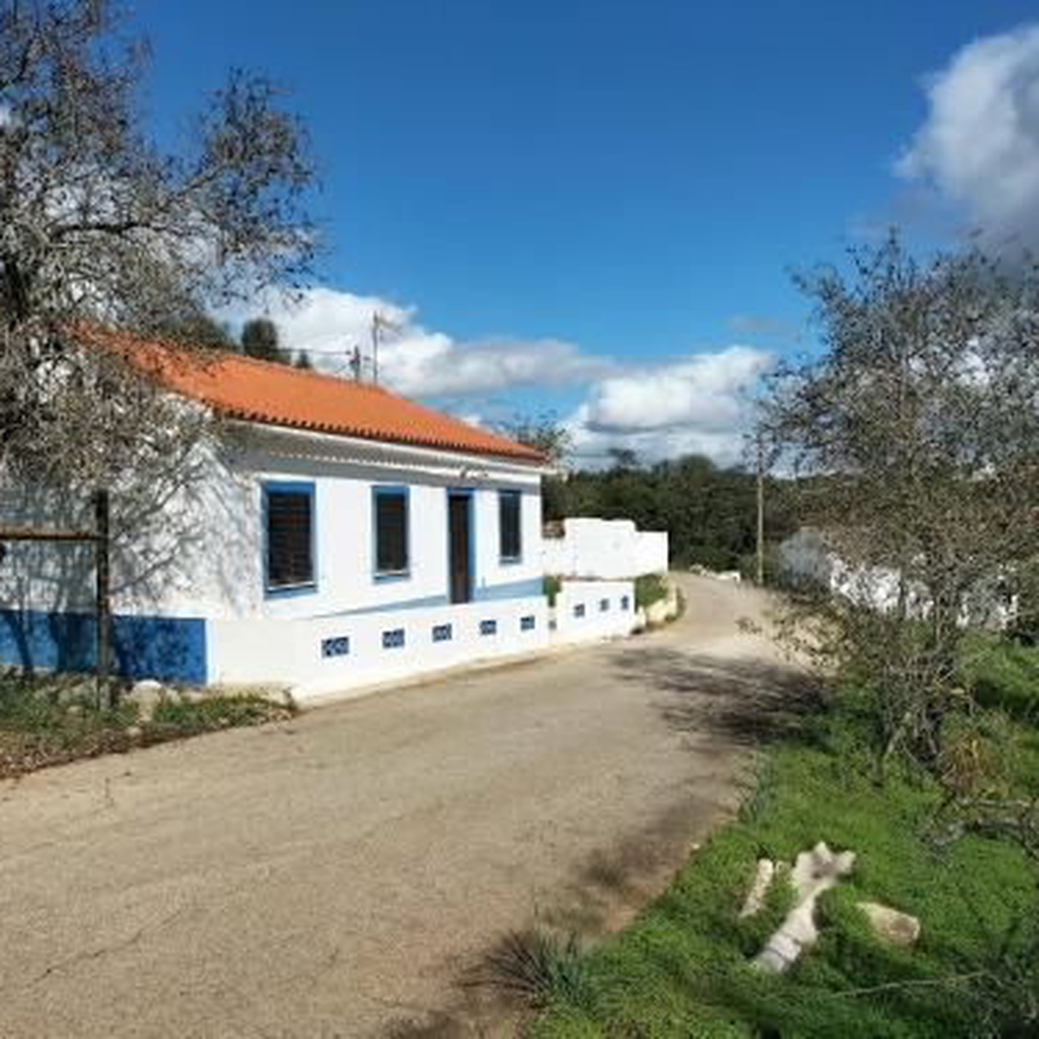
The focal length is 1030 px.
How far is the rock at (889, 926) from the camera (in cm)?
525.0
